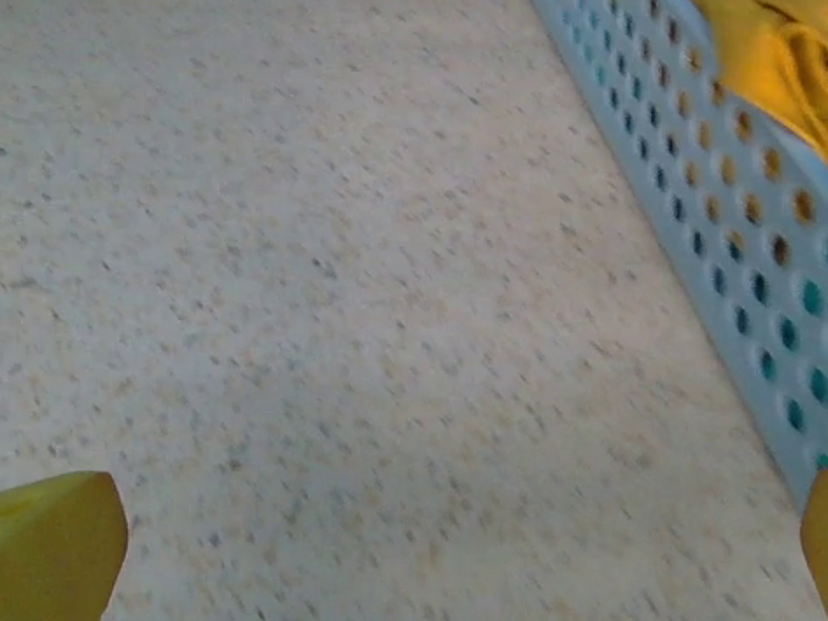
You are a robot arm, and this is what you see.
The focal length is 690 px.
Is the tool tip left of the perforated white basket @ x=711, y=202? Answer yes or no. Yes.
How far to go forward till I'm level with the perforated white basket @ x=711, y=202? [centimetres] Around 11.8 centimetres forward.
